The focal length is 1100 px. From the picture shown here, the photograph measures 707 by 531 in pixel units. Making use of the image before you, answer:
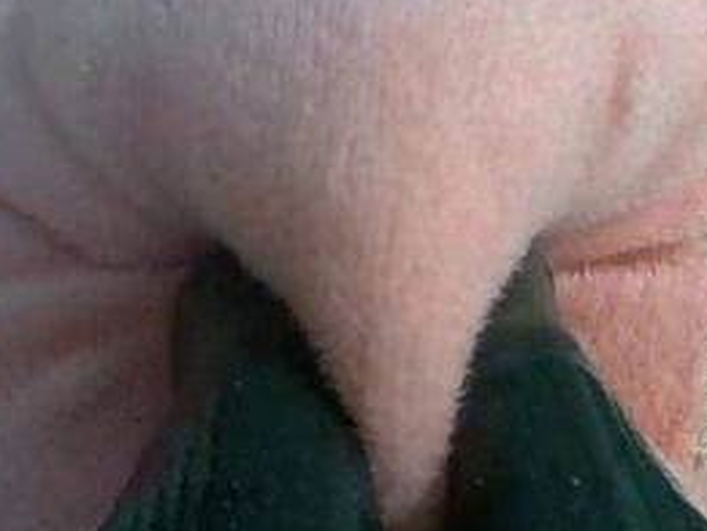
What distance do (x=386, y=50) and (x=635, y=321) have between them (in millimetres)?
52

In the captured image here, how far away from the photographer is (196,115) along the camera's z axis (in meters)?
0.08

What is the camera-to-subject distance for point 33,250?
0.333ft

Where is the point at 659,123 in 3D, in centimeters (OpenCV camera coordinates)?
(2.4, -1.2, 9.0)

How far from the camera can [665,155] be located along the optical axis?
96 mm

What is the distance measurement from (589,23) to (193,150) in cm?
3.0

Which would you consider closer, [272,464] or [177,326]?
[272,464]

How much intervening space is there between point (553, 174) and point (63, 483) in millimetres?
51

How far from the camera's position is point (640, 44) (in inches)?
3.31

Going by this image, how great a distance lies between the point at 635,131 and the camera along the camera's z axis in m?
0.09

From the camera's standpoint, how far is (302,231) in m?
0.07

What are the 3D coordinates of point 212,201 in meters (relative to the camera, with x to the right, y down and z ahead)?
(-0.010, -0.005, 0.079)

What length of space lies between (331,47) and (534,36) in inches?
0.56

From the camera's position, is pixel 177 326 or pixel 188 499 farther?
pixel 177 326

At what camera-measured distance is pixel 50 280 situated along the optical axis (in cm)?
10.2

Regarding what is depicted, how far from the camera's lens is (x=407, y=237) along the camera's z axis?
0.07m

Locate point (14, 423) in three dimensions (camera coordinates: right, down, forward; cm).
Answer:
(-3.1, 1.5, 10.0)

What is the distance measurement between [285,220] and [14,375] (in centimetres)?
4.2

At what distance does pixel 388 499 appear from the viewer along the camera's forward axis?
2.68 inches
